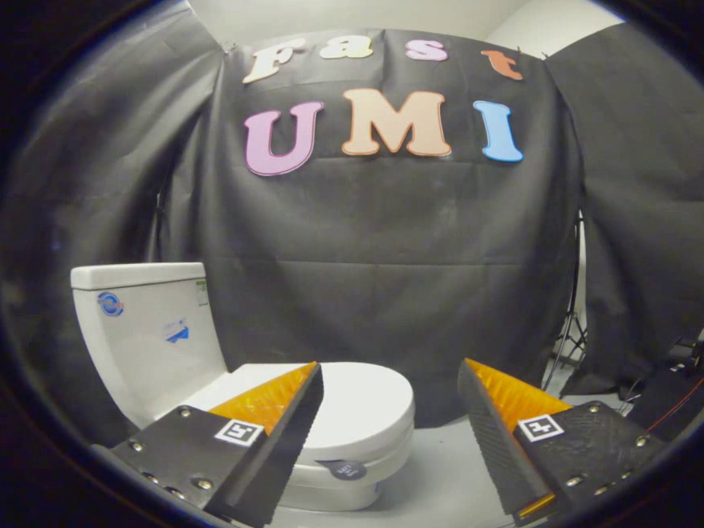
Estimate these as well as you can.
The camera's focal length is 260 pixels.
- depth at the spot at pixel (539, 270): 0.72 meters
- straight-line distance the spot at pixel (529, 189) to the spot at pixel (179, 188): 1.24 meters
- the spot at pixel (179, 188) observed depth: 0.78 meters
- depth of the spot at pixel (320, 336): 0.83 meters
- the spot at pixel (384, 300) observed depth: 0.80 meters
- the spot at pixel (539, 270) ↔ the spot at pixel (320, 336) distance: 0.77 meters
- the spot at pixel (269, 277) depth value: 0.85 meters
